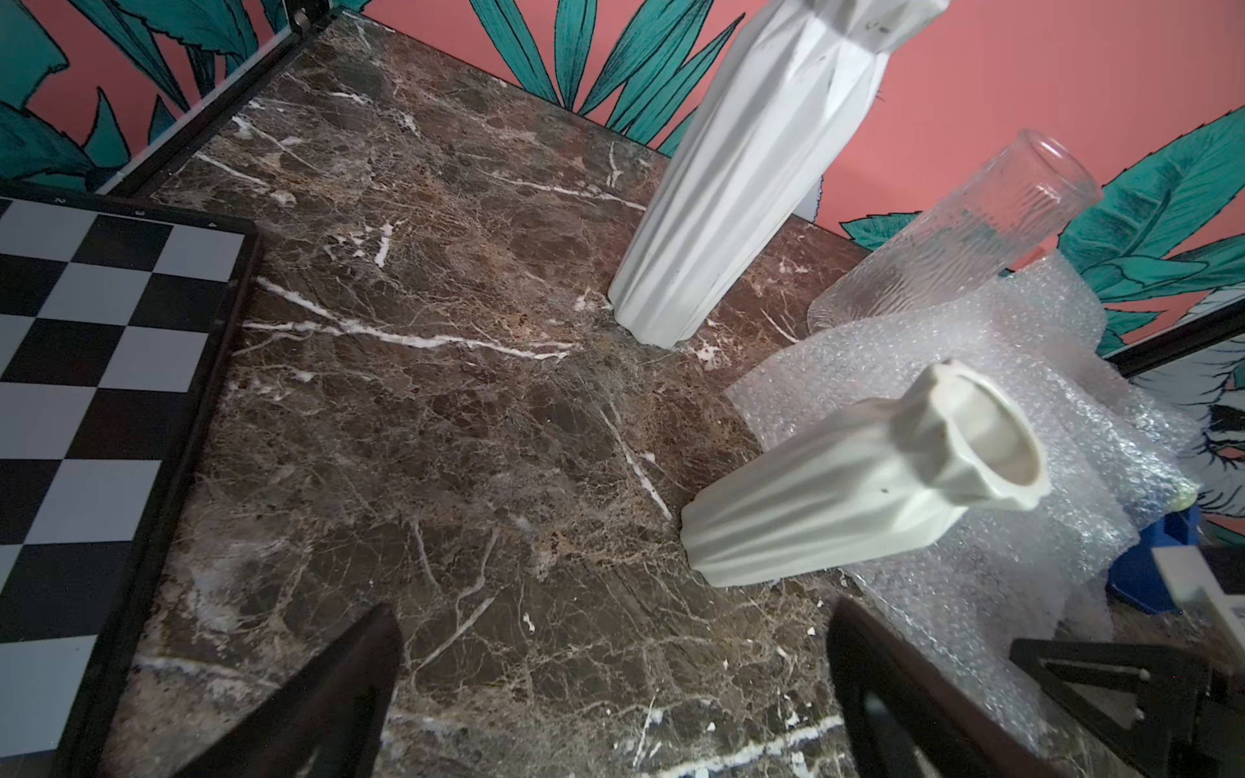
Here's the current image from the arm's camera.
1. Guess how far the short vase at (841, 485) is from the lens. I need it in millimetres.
around 175mm
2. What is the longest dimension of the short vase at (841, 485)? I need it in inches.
around 7.1in
